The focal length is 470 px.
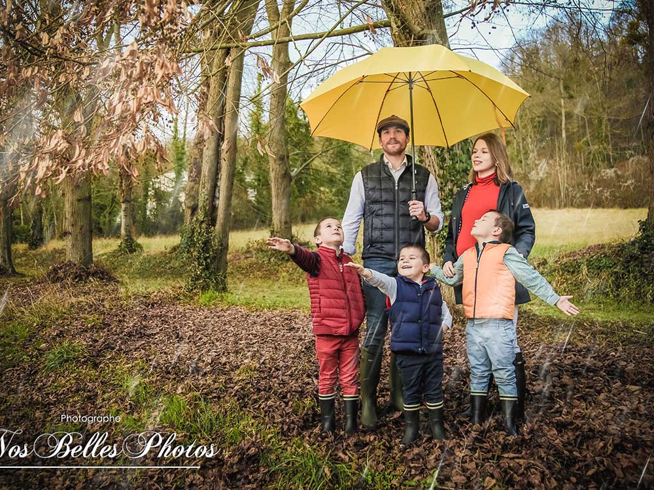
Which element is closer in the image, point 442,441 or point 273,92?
point 442,441

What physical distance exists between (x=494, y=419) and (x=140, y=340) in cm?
438

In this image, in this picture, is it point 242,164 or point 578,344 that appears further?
point 242,164

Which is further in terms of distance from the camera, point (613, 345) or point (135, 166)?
point (613, 345)

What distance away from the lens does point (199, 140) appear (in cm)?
946

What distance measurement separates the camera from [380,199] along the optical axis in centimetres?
329

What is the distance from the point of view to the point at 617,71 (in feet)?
38.7

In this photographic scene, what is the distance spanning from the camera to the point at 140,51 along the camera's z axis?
116 inches

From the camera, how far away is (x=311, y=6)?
16.9ft

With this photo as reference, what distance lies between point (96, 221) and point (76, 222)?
568 centimetres

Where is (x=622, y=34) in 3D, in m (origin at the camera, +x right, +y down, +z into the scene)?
(5.76, -4.11, 9.12)

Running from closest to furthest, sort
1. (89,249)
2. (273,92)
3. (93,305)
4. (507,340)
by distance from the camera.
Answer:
(507,340), (273,92), (93,305), (89,249)

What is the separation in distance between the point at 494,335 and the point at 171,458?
2.32 meters

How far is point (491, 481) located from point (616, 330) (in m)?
4.65

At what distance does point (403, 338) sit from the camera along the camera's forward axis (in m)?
2.95

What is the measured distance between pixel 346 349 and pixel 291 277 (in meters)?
8.85

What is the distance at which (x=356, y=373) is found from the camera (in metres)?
3.24

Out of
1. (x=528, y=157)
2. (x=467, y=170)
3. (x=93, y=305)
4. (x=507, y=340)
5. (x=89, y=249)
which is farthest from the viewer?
(x=528, y=157)

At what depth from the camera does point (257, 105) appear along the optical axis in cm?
552

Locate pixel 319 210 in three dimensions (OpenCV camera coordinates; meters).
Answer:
(-0.28, -1.30, 17.80)

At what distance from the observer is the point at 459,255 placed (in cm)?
335

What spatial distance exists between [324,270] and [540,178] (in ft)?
44.3

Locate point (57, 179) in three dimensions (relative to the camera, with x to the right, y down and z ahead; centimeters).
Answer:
(-175, -43, 306)
